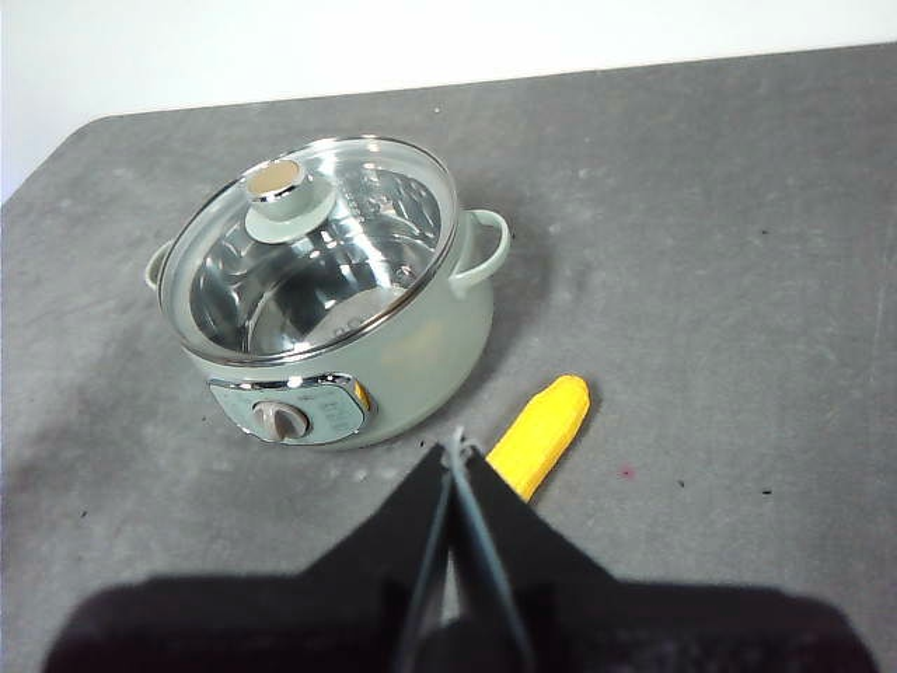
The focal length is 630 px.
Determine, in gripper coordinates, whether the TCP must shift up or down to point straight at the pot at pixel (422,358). down
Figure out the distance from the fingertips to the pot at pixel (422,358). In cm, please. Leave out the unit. 31.8
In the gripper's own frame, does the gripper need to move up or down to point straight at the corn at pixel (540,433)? down
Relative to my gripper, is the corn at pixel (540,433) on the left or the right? right
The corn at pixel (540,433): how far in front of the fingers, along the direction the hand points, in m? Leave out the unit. 0.272
